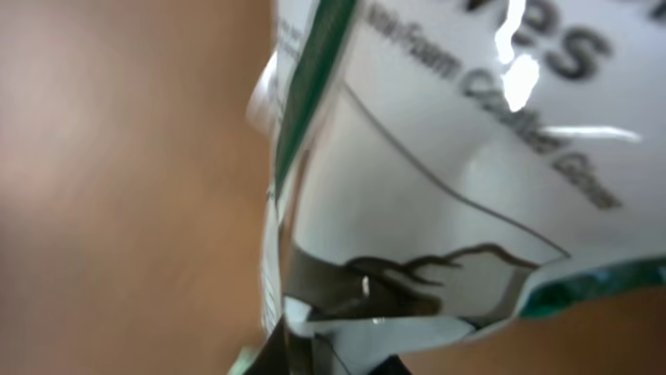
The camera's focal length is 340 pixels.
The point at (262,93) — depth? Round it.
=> 13 inches
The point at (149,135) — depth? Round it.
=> 12 inches
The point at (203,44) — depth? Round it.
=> 13 inches
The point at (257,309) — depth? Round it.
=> 12 inches
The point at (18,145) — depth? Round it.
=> 10 inches
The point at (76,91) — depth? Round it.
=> 11 inches
